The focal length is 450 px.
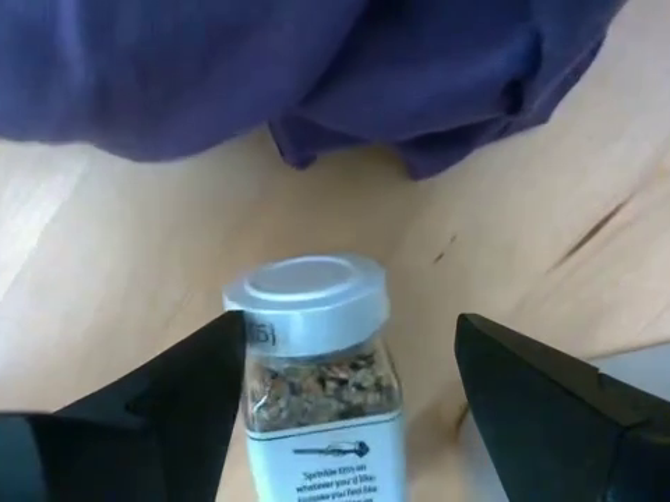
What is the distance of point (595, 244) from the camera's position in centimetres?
16.4

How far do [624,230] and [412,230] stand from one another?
0.250 feet

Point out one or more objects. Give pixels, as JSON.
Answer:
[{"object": "clear glass spice jar", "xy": [316, 370]}]

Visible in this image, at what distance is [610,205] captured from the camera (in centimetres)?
16.1

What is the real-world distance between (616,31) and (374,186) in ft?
0.29

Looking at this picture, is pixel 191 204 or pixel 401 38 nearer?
pixel 401 38

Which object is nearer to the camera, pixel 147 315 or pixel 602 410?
pixel 602 410

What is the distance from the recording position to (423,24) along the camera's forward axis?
0.07 metres

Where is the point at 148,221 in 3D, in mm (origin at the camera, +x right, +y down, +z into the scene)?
(-60, -10, 140)

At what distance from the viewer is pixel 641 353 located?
17.8 centimetres

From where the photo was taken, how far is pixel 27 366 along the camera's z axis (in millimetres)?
143

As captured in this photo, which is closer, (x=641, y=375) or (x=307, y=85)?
(x=307, y=85)

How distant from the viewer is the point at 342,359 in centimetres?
11.3

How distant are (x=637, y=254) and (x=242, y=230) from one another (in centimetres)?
13.9

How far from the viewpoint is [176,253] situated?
14.3cm

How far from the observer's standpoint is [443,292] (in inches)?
6.28

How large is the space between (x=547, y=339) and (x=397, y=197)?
7.9 centimetres

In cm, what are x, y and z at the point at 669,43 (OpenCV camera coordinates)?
(10.5, -6.5, 15.1)
